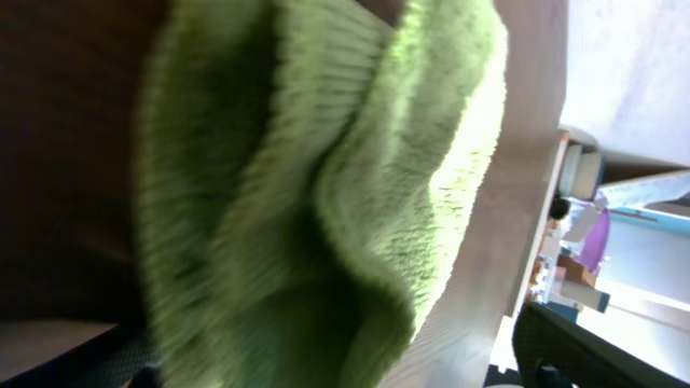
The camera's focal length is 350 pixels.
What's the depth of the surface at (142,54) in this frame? In this image, the depth of the surface at (142,54) is roughly 7 centimeters.
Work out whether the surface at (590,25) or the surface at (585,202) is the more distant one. Looking at the surface at (590,25) and the surface at (585,202), the one further back is the surface at (585,202).
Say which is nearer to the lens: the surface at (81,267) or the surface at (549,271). Of the surface at (81,267) and the surface at (549,271), the shallower in depth is the surface at (81,267).
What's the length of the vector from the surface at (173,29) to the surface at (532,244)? Measured in 3D, the distance from the surface at (173,29) to the surface at (532,244) is 115 centimeters.
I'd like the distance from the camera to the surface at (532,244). The distance between the lens and the surface at (532,244) is 104 centimeters.
